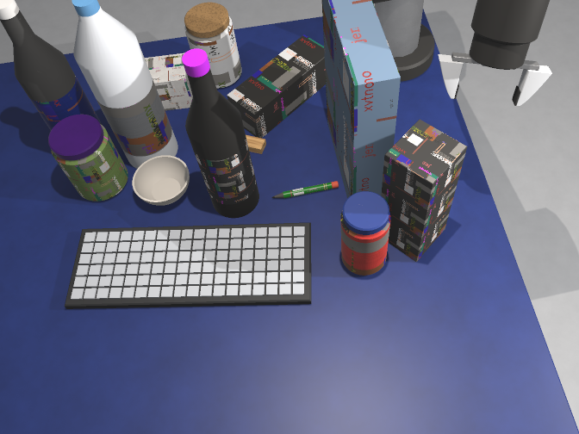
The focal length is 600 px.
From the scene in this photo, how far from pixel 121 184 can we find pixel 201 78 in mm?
329

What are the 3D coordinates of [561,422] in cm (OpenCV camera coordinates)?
(34.0, 25.7, 73.9)

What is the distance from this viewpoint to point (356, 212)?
770 mm

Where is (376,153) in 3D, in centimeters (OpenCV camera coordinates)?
(11.6, -8.4, 78.5)

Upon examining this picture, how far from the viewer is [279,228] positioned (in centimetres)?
90.5

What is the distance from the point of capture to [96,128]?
0.895 metres

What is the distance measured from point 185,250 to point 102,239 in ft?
0.438

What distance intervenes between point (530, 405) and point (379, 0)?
628mm

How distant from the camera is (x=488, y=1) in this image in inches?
24.79

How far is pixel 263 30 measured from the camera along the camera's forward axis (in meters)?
1.159

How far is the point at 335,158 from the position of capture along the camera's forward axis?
3.223 ft

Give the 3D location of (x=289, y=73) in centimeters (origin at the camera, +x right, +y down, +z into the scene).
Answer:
(0.1, -24.1, 100.2)

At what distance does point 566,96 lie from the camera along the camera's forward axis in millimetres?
2126

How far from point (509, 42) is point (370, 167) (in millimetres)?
245

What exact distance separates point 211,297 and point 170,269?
79 millimetres

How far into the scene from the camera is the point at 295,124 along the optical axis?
1.028 metres

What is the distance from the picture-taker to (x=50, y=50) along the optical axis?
862 millimetres

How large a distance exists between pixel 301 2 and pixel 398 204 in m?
1.941
